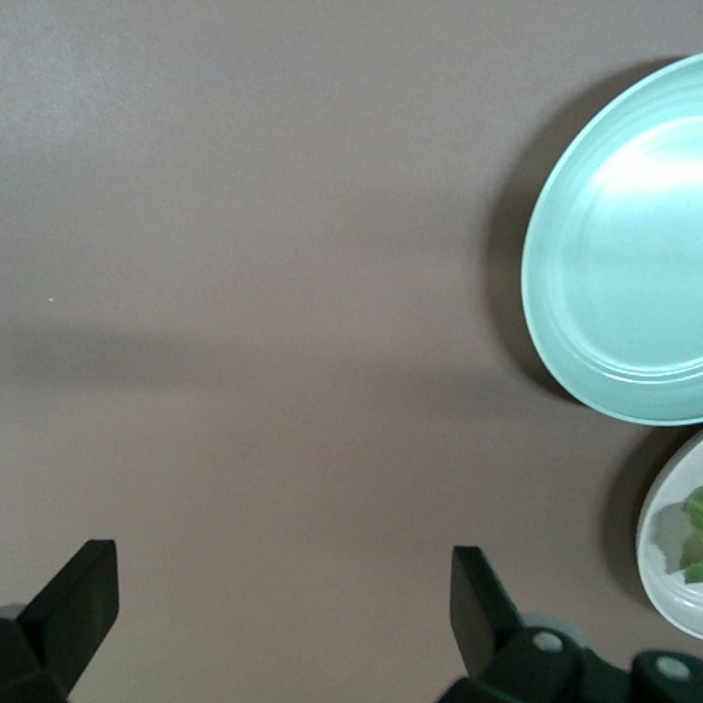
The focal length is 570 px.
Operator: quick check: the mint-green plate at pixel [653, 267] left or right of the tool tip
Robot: right
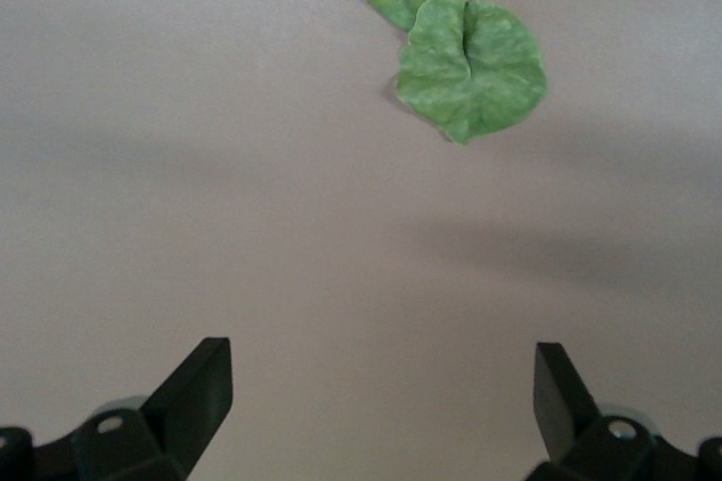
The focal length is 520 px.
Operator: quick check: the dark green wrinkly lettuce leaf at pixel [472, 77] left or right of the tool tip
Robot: right
